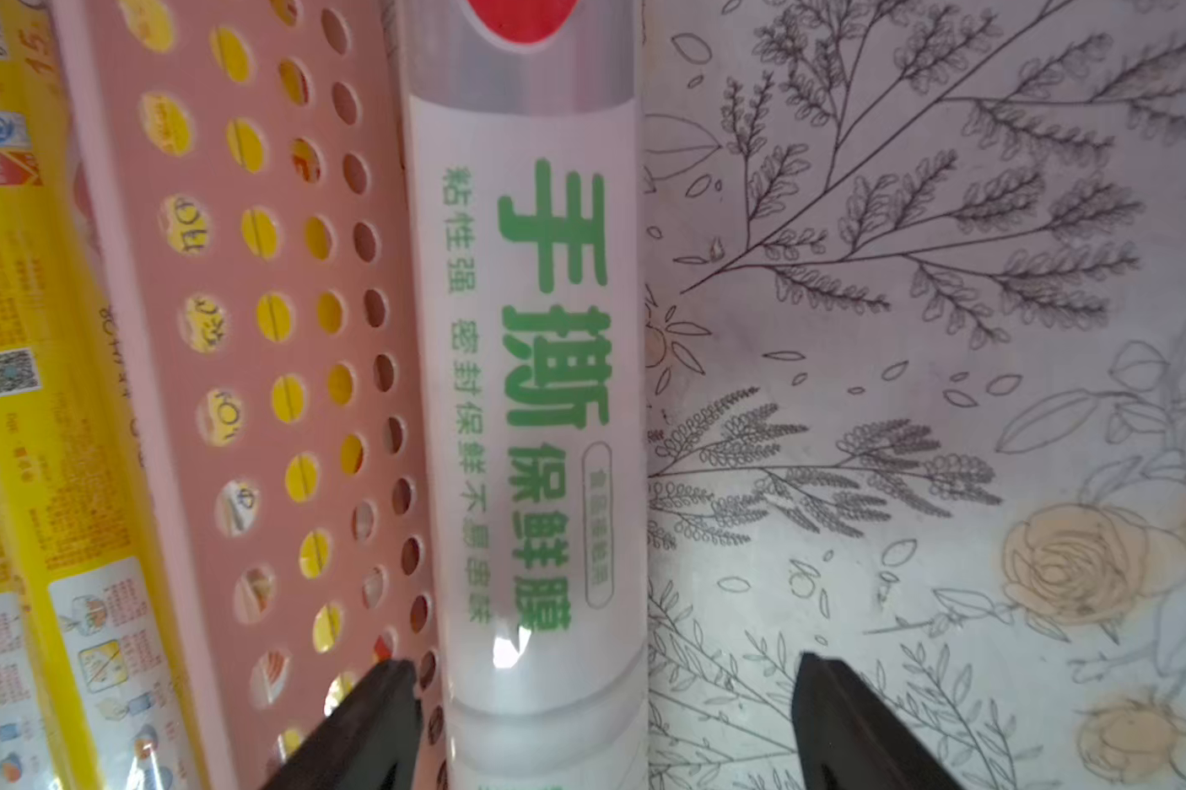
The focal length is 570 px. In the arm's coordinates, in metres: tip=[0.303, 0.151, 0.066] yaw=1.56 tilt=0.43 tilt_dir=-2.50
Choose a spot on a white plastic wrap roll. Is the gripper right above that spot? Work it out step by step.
White plastic wrap roll: at (531, 370)
Spot straight below the gripper: (636, 624)
Offset right in the image ≈ -0.018 m
Offset up in the image ≈ 0.050 m
Image right, in the arm's axes = (cos(yaw), sin(yaw)) = (cos(1.56), sin(1.56)) = (0.011, 1.000)
Image up, in the arm's axes = (-sin(yaw), cos(yaw)) = (-1.000, 0.011)
Move = offset right × image right + offset up × image up = -0.018 × (0.011, 1.000) + 0.050 × (-1.000, 0.011) = (-0.050, -0.017) m
Target = tip + move = (0.303, 0.151) + (-0.050, -0.017) = (0.253, 0.134) m
Distance to move = √((-0.050)² + (-0.017)²) = 0.053 m
Lined up (within 0.02 m)? 0.053 ≥ 0.02, so no
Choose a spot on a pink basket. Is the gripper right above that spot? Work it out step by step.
Pink basket: at (169, 370)
Spot straight below the gripper: (636, 624)
Offset right in the image ≈ -0.065 m
Offset up in the image ≈ 0.052 m
Image right, in the arm's axes = (cos(yaw), sin(yaw)) = (cos(1.56), sin(1.56)) = (0.011, 1.000)
Image up, in the arm's axes = (-sin(yaw), cos(yaw)) = (-1.000, 0.011)
Move = offset right × image right + offset up × image up = -0.065 × (0.011, 1.000) + 0.052 × (-1.000, 0.011) = (-0.053, -0.064) m
Target = tip + move = (0.303, 0.151) + (-0.053, -0.064) = (0.250, 0.087) m
Distance to move = √((-0.053)² + (-0.064)²) = 0.083 m
Lined up (within 0.02 m)? 0.083 ≥ 0.02, so no
